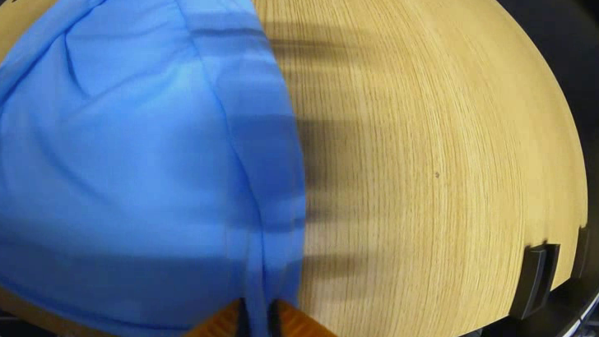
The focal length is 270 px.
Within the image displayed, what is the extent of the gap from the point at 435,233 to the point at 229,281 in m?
0.130

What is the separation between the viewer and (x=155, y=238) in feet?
0.407

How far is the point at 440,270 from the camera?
0.144m

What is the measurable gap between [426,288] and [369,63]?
0.571ft

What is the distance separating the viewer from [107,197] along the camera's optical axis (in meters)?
0.124

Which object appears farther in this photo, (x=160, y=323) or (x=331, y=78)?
(x=331, y=78)

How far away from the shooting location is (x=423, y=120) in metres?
0.165

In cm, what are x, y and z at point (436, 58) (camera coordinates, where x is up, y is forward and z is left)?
(10.7, 18.5, -12.1)

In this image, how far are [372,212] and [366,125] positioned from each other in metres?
0.059

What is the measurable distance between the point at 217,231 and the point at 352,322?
102 mm

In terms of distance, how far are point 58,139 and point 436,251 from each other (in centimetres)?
26.8

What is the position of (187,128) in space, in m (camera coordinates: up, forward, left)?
(0.027, 0.138, 0.063)

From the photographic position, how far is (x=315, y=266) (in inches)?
5.31

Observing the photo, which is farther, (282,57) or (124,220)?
(282,57)

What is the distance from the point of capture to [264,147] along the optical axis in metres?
0.141

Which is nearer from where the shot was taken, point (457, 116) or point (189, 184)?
point (189, 184)

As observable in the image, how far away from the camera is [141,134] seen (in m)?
0.134

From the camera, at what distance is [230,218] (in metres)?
0.133

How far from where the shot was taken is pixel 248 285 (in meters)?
0.126

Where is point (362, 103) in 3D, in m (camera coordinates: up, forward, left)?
(0.047, 0.161, -0.041)

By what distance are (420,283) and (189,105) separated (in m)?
0.189
